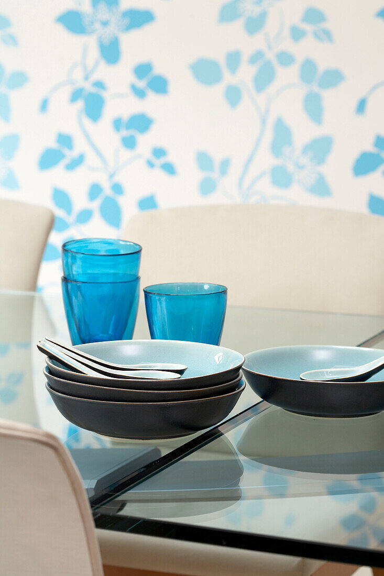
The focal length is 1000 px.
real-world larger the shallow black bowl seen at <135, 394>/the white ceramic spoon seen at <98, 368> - The shallow black bowl
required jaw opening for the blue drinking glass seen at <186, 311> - 9 cm
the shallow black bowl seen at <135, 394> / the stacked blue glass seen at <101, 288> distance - 31 cm
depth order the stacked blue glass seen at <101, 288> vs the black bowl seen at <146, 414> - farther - The stacked blue glass
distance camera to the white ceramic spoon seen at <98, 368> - 96 cm
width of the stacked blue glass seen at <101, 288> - 9 cm
